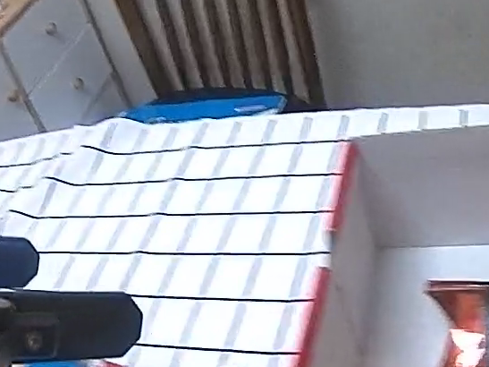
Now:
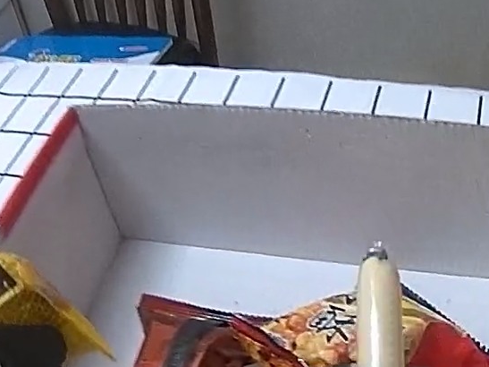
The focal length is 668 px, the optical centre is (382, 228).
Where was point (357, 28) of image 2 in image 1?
[447, 68]
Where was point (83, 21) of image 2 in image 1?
[188, 89]
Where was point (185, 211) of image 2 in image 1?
[440, 216]
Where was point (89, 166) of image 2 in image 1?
[360, 190]
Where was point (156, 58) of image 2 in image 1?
[274, 115]
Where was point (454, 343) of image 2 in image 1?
out of view
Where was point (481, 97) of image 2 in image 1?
out of view
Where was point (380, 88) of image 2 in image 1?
out of view
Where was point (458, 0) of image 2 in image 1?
out of view
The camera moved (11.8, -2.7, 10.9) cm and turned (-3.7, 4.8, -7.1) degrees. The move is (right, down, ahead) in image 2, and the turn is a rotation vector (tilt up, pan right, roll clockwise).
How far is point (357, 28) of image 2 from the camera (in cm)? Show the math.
In image 1: (447, 68)
Lens distortion: too large to triangulate
Depth ≈ 123.8 cm
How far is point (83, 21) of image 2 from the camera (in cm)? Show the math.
In image 1: (188, 89)
Lens distortion: too large to triangulate
Depth ≈ 121.8 cm
